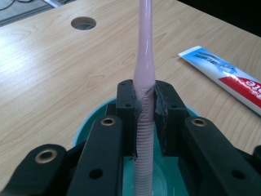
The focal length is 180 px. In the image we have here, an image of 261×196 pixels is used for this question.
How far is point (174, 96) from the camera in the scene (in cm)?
8.9

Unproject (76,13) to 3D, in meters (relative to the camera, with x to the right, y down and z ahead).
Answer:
(-0.114, -0.177, 0.371)

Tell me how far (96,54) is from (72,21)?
0.368 feet

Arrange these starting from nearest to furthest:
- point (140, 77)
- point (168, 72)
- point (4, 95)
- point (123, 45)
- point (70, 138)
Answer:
point (140, 77), point (70, 138), point (4, 95), point (168, 72), point (123, 45)

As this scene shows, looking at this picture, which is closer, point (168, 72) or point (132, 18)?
point (168, 72)

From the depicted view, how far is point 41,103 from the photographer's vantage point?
0.23 m

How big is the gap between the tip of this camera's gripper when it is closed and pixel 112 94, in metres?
0.14

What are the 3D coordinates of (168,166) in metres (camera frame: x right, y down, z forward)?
(0.039, 0.069, 0.179)

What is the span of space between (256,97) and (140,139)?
21.7cm

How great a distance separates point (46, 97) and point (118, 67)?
116mm

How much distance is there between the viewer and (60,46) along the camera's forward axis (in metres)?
0.30

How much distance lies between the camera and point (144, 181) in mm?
109

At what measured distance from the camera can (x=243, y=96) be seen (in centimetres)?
24.8

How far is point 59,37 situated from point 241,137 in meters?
0.33

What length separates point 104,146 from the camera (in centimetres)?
6.2

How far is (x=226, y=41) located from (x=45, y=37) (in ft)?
1.15

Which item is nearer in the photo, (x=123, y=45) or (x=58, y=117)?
(x=58, y=117)

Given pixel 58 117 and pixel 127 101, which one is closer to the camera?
pixel 127 101

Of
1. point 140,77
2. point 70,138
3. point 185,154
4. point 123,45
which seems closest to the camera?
point 185,154

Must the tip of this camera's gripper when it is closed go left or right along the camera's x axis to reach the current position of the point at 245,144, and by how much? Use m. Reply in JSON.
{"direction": "right", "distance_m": 0.135}

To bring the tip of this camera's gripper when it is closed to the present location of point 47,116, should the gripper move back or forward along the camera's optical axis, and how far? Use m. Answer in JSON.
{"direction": "forward", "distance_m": 0.107}

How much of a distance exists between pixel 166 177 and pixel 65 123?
0.430ft

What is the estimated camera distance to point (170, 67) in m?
0.29

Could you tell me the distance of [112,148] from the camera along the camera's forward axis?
2.41 inches

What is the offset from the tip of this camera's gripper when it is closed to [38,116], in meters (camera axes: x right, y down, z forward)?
(-0.123, 0.021, 0.106)

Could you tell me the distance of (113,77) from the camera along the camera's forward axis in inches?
10.61

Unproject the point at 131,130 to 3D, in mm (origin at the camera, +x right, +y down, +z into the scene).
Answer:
(1, 15, 82)
